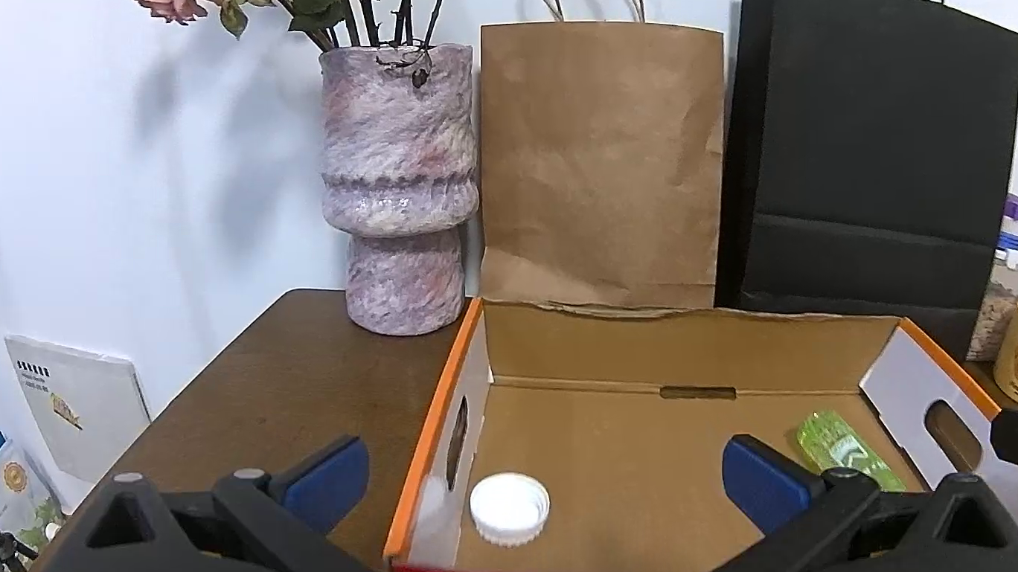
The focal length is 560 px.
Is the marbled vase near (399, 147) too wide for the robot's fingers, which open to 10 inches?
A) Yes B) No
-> B
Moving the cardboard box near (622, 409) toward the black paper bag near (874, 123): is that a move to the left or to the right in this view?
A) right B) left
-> A
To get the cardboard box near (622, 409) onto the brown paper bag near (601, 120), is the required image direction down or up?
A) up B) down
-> A
